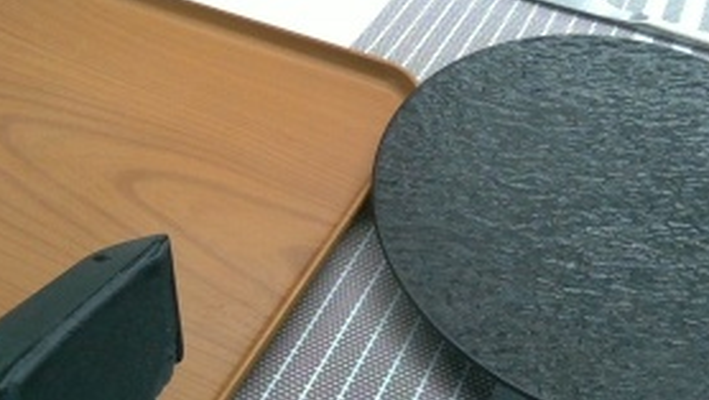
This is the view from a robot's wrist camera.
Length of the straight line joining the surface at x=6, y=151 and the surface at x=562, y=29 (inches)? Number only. 12.5
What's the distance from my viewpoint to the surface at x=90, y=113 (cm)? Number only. 31.0
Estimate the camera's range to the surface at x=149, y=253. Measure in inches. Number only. 3.3
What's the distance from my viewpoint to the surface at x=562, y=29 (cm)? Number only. 33.4
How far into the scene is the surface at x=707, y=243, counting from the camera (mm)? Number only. 218
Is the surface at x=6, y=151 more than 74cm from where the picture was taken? no
